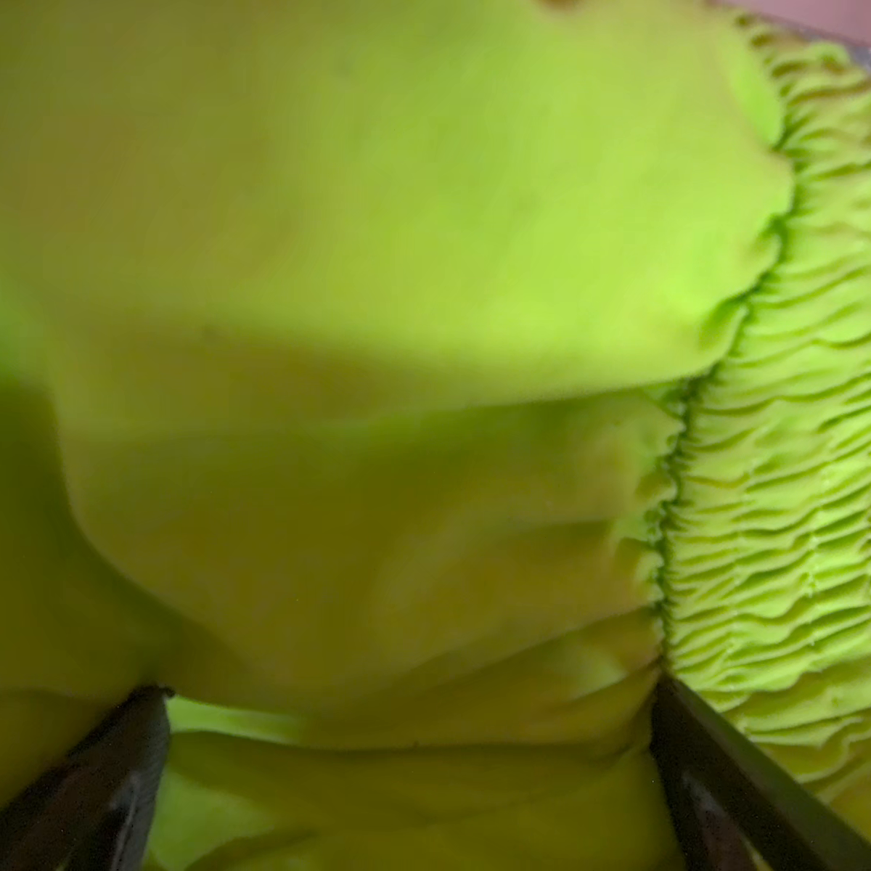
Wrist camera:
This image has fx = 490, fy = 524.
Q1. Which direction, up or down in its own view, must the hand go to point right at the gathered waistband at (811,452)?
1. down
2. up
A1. 2

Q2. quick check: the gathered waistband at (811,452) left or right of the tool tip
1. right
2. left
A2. 1

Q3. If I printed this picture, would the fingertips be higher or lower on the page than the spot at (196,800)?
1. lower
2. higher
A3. 2

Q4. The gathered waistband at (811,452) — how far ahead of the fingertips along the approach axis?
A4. 1.0 cm

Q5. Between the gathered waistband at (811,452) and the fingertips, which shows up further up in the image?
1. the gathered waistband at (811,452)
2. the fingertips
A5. 1

